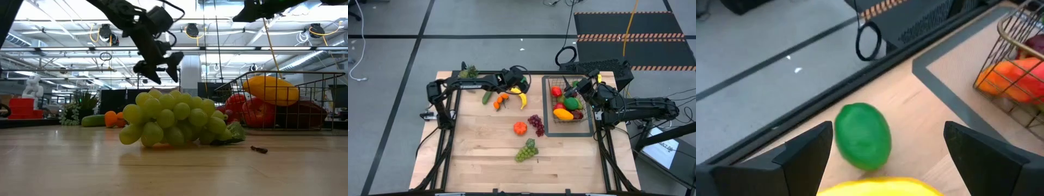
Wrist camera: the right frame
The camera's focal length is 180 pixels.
### To center the gripper on the green lime at (863, 136), go left or right?
(a) right (b) left
b

### gap between jaw tips and the banana at (881, 188)?
(a) 225 mm (b) 110 mm
b

### Based on the wrist camera, what up or down move of the end effector aligns it with the green lime at (863, 136)?
(a) down 48 mm (b) up 48 mm
a

### how far forward along the gripper's pointing direction is the green lime at (863, 136) relative to the finger tips
(a) 130 mm (b) 71 mm
b

